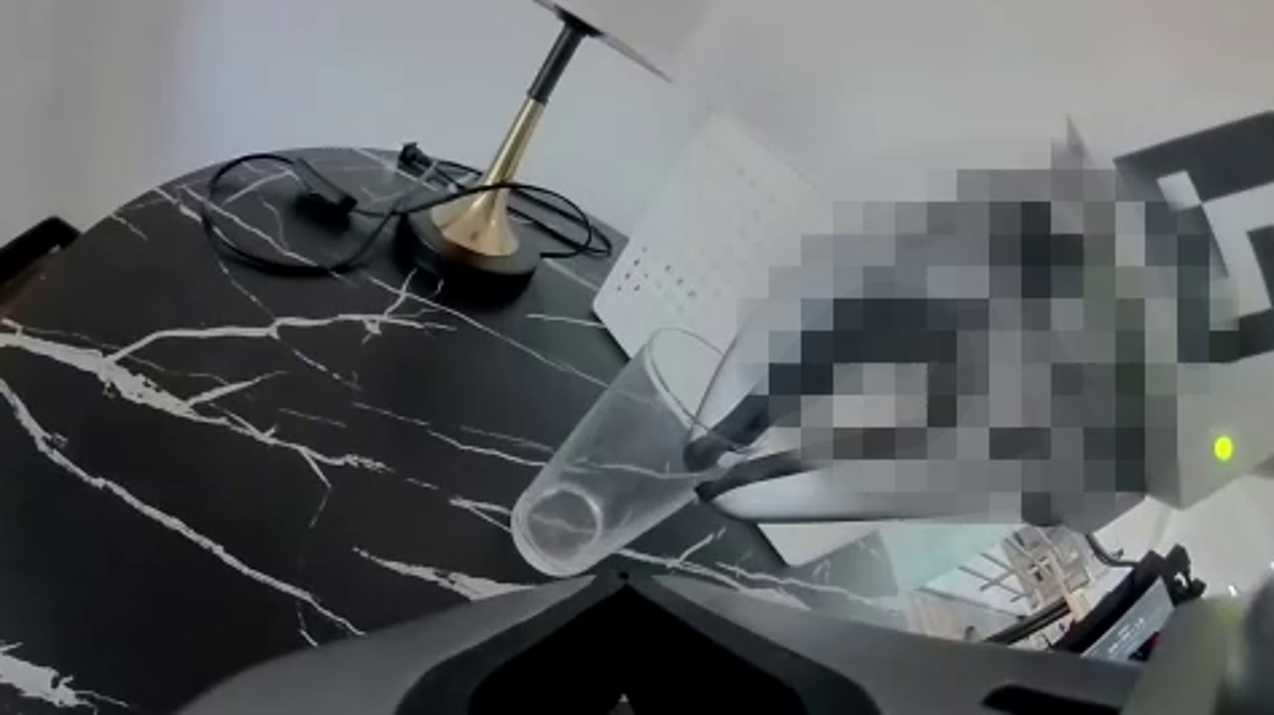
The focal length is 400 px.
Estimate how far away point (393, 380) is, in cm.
22.5
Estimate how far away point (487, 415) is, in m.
0.249
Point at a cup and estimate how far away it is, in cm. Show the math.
Position in the image: (614, 479)
Edge pixels: (584, 421), (680, 506)
Span in the image = sqrt((680 - 584)^2 + (506 - 421)^2) = 128 px
Actual span ≈ 4.8 cm
Distance = focal length * actual span / span in the image = 400 * 4.8 / 128 = 15.0 cm
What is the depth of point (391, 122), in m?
0.508
